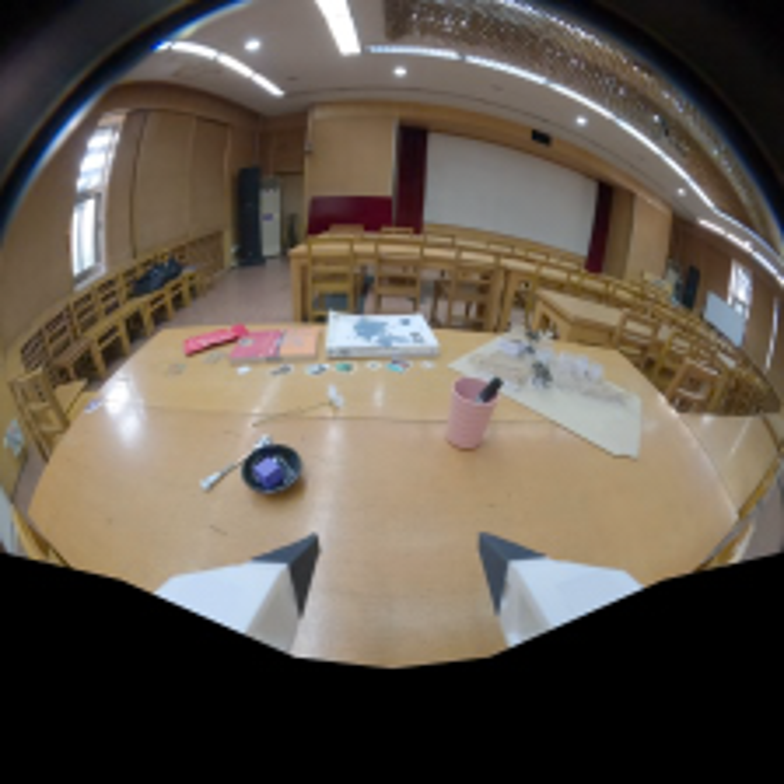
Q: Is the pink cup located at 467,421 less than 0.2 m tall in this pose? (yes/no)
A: Yes
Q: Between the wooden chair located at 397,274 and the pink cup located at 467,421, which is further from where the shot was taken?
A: I think the wooden chair.
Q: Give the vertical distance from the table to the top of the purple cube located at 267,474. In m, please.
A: Its top is 0.041 m up.
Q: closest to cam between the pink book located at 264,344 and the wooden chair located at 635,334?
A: That's the pink book.
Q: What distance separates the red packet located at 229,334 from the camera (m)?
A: Around 0.795 m.
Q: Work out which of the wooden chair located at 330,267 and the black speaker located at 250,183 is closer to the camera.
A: Looks like the wooden chair.
